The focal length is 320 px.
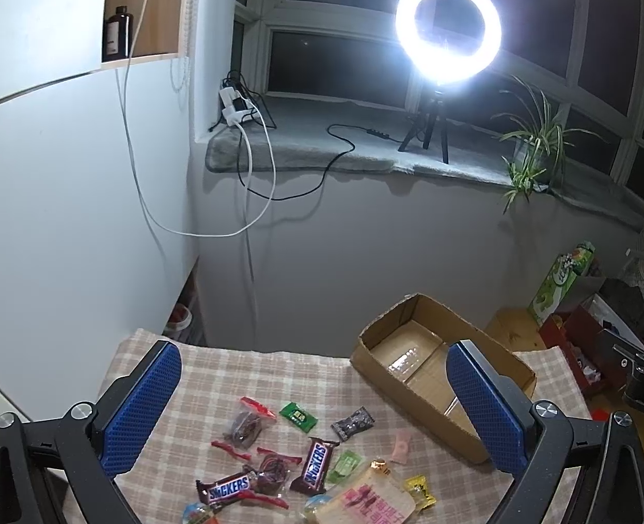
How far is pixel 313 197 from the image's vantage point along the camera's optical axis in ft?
2.373

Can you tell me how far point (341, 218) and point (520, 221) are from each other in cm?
50.6

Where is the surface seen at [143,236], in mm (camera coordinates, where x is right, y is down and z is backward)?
(-304, -42, -482)

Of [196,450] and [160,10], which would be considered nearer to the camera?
[196,450]

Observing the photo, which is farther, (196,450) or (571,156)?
(571,156)

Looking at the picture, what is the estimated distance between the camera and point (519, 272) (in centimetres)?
86.4

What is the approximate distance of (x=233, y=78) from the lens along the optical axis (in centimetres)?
74.5

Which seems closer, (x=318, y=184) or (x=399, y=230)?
(x=318, y=184)

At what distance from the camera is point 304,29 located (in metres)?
1.063

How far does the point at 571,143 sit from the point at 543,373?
5.226ft

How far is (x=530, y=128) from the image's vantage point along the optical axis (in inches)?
26.83

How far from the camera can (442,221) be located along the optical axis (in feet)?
2.490

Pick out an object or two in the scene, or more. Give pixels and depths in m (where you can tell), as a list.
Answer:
- yellow candy (420, 491): 0.295 m
- checked tablecloth (216, 372): 0.411 m
- white cabinet (36, 216)
- bagged bread slice (362, 516): 0.245 m
- empty cardboard box (402, 351): 0.477 m
- green candy (297, 415): 0.374 m

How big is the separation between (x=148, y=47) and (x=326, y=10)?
2.910 feet

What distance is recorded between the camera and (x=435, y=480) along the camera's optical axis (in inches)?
12.34

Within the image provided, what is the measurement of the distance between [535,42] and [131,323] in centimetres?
191.7

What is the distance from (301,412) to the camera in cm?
37.9

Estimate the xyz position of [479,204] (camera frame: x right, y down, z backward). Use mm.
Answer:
(401, -143, -729)
